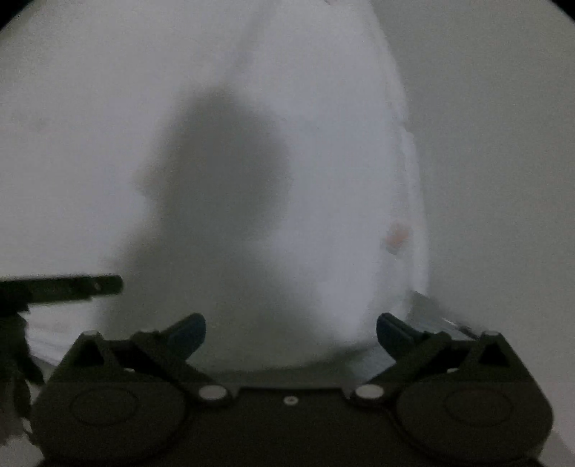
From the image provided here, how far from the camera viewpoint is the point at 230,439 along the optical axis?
0.141ft

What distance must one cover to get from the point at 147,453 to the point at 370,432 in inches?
1.78

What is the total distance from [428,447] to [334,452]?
19 millimetres

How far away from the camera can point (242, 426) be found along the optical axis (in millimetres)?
47

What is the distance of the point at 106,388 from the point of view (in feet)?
0.158

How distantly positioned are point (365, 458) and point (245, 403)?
29 millimetres

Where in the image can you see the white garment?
(323,151)

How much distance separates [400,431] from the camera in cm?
4.4

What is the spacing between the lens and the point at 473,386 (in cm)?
5.0

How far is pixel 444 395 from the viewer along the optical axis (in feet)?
0.163

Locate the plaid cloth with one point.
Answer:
[431, 316]

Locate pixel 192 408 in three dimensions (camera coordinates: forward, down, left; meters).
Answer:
(0.050, 0.036, 0.023)

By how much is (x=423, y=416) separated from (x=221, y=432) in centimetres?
4.3

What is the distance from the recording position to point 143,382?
5.5 centimetres

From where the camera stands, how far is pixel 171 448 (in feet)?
0.123

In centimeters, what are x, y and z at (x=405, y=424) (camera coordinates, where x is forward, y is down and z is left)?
(4.5, 3.7, -2.4)
